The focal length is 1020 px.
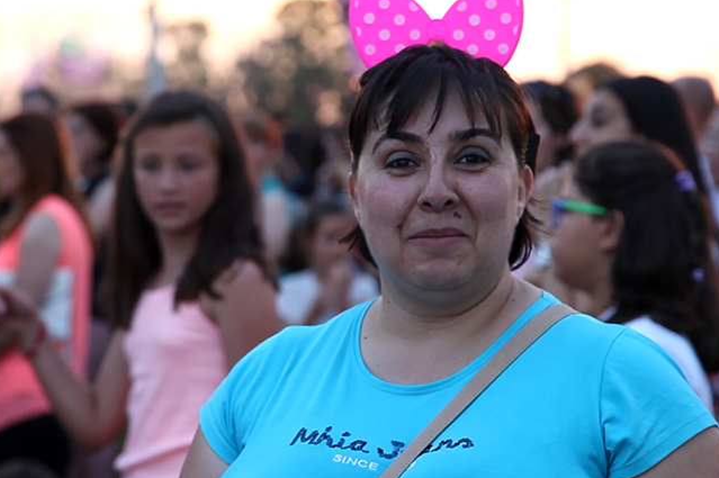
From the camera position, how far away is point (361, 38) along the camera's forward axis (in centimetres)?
222

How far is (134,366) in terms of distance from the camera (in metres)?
3.37

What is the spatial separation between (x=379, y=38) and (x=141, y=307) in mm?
1595

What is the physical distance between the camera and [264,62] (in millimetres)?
48181

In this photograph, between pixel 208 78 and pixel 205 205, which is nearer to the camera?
pixel 205 205

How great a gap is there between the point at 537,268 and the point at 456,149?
2.35 m

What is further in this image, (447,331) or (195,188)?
(195,188)

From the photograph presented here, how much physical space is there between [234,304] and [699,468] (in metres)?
1.78

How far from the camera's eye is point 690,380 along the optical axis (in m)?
2.85

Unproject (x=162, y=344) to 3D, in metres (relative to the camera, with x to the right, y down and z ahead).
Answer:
(-0.63, 0.34, 3.24)

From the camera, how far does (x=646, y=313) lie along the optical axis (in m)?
3.10

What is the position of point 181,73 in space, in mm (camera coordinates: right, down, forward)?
(-9595, -8925, 54860)

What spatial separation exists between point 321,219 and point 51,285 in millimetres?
2349

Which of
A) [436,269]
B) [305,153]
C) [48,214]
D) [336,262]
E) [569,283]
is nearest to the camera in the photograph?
[436,269]

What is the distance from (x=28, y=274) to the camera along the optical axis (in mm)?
4931

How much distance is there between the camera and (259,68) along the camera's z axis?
4826 centimetres

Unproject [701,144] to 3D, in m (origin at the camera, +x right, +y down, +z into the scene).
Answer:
(2.23, -0.62, 6.70)

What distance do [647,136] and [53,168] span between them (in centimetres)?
310

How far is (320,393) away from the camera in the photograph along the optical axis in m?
2.01

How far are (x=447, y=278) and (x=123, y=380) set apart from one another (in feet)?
6.25

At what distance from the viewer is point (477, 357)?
1.96 metres

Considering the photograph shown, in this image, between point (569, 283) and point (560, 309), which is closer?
point (560, 309)

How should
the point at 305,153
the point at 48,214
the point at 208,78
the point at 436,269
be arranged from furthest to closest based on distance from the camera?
1. the point at 208,78
2. the point at 305,153
3. the point at 48,214
4. the point at 436,269
